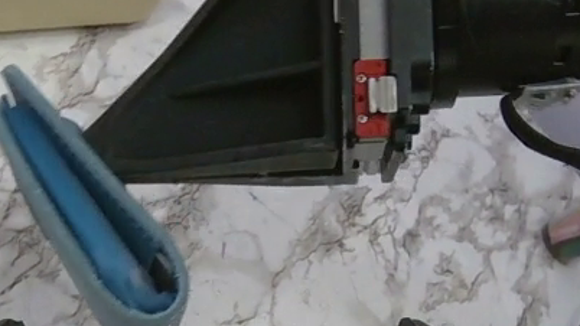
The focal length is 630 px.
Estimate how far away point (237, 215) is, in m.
0.398
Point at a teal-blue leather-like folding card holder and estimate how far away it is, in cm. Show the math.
Position in the image: (117, 248)
Endpoints: (43, 232), (121, 183)
Size in pixels = sqrt((121 - 43)^2 + (232 - 183)^2) = 92 px
True size: about 2.2 cm
Distance from the camera = focal length * true size / size in pixels = 630 * 2.2 / 92 = 15.1 cm
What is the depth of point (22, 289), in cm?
30.9
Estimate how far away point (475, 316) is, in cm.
47.6
